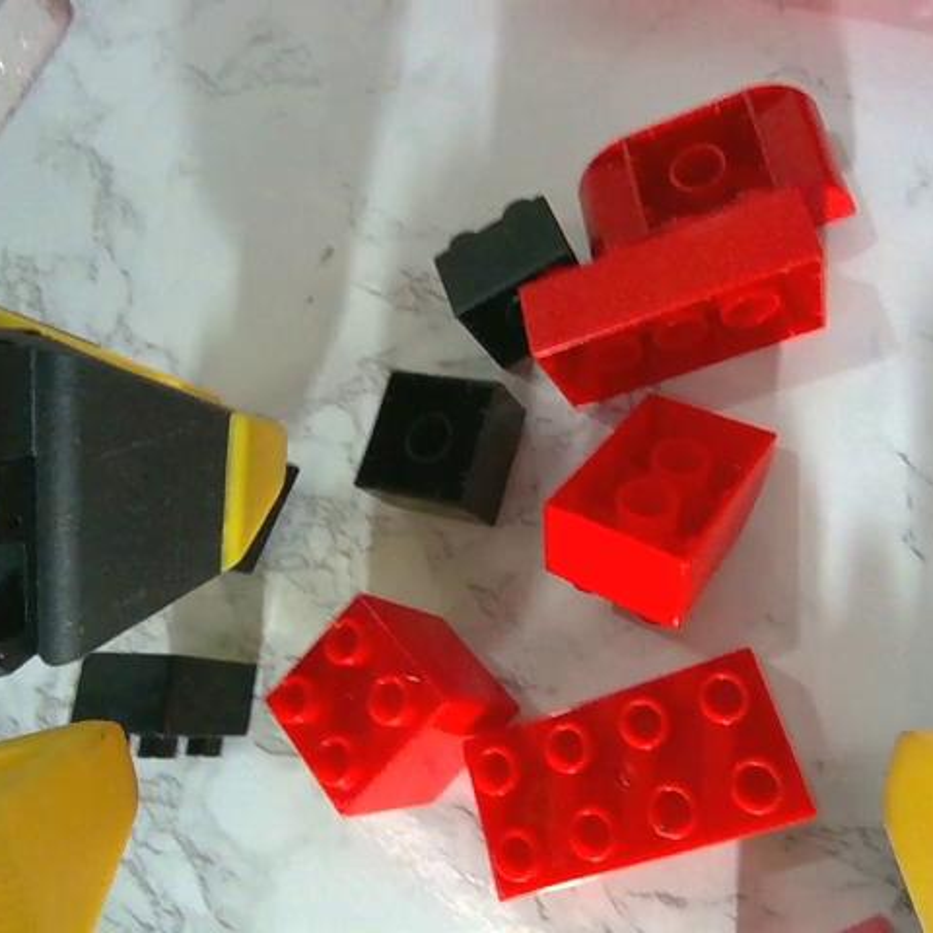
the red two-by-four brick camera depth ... 145 mm
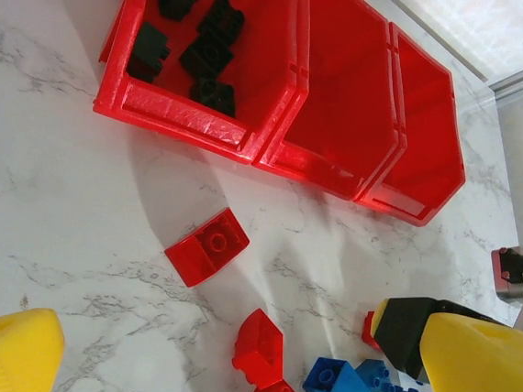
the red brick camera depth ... 251 mm
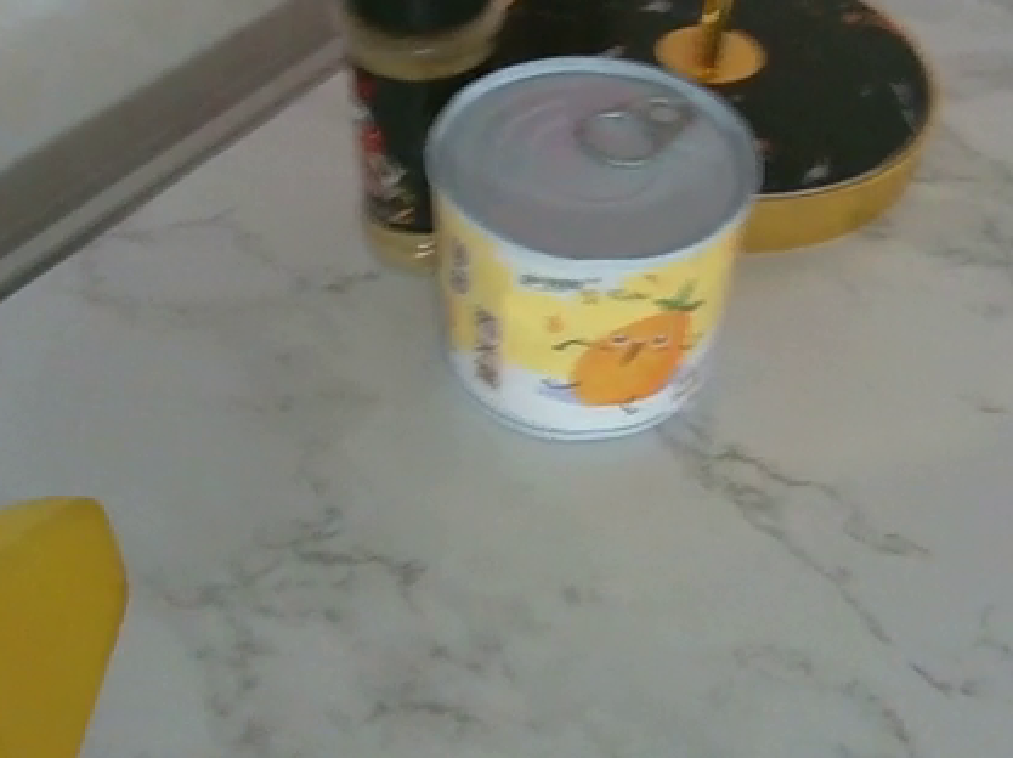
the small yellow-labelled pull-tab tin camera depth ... 198 mm
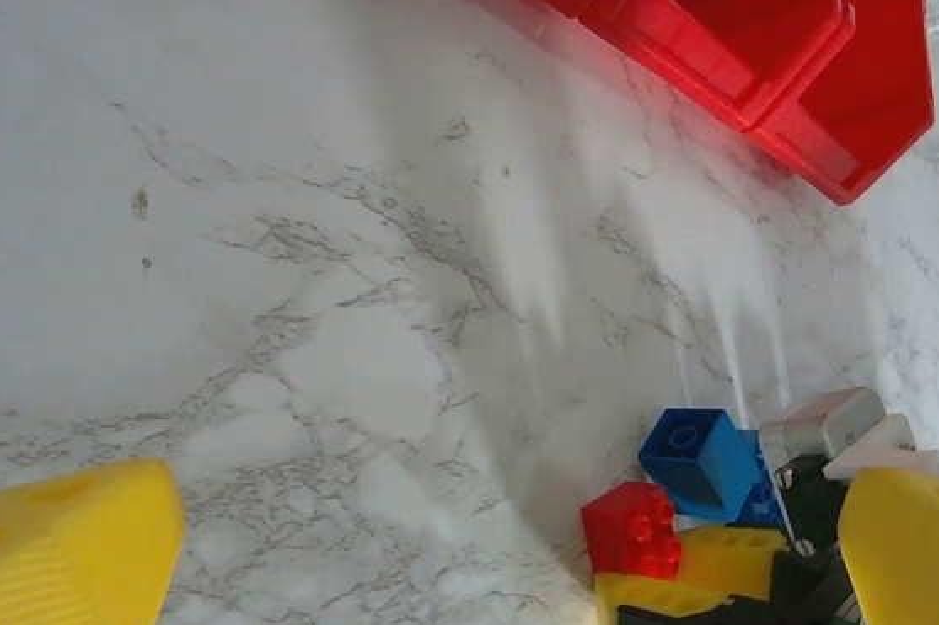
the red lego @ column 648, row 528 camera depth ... 260 mm
